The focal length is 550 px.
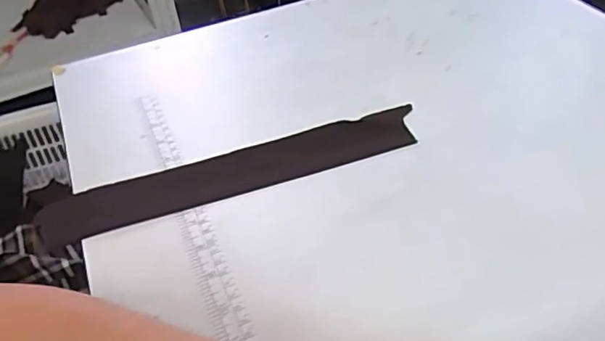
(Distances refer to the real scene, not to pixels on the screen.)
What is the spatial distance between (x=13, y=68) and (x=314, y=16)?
136.6 centimetres

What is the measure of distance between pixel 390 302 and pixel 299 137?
0.17 meters

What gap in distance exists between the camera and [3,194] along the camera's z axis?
28.84 inches

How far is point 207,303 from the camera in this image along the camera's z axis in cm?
34.0

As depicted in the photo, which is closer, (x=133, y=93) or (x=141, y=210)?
(x=141, y=210)

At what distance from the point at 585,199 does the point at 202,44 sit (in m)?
0.38

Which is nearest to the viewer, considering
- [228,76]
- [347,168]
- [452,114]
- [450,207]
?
[450,207]

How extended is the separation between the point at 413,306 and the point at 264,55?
310 millimetres

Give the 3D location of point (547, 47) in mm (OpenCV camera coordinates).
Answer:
(234, -117, 527)

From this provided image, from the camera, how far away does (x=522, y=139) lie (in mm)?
434

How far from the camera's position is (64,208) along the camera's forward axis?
1.368 ft

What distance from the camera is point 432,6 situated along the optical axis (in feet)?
1.94

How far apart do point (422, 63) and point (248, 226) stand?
25.0 centimetres

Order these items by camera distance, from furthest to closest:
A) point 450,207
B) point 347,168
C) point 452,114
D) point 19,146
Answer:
point 19,146
point 452,114
point 347,168
point 450,207

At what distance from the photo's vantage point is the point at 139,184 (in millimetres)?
426

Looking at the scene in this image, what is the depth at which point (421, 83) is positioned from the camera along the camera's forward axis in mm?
500

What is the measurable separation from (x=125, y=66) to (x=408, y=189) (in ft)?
1.03

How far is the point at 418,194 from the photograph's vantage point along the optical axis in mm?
393

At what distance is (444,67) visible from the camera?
51.4 cm

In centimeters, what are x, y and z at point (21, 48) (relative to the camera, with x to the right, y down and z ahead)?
(-85.6, -37.2, 168.1)

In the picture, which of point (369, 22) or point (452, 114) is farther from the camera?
point (369, 22)

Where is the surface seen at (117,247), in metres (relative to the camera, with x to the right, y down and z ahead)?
(-0.127, 0.053, 0.380)
